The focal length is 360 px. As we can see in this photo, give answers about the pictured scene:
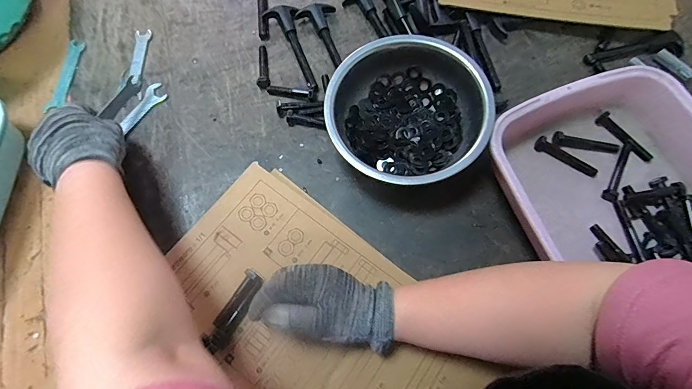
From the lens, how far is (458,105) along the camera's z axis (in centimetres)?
42.8

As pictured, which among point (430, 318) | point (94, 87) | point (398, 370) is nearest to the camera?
point (430, 318)

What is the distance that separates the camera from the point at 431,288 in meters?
0.32

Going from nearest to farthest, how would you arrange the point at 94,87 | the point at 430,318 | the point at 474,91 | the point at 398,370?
the point at 430,318, the point at 398,370, the point at 474,91, the point at 94,87

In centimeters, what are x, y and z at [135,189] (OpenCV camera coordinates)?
(-23.8, -0.5, 41.1)

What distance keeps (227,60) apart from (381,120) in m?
0.22

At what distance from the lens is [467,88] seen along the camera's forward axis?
408 millimetres

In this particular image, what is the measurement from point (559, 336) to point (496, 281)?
2.25 inches

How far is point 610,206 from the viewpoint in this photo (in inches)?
16.46

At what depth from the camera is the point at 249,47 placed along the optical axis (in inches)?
19.08

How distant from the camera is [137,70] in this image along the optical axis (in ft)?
1.51

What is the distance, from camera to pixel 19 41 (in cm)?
47.9

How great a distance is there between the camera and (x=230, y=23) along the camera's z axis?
49.5cm

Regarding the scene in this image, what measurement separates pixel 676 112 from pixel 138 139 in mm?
615

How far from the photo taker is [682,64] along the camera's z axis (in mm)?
481

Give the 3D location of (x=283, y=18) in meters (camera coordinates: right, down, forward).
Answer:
(-0.083, -0.234, 0.483)

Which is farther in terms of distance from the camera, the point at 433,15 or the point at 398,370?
the point at 433,15

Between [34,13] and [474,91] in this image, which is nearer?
[474,91]

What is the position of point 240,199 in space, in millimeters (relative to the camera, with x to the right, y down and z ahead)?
(-116, 6, 399)

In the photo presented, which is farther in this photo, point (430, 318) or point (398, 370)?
point (398, 370)

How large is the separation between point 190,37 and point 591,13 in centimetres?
53.7

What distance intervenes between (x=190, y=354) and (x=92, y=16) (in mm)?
490

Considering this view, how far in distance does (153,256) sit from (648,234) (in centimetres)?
50.2
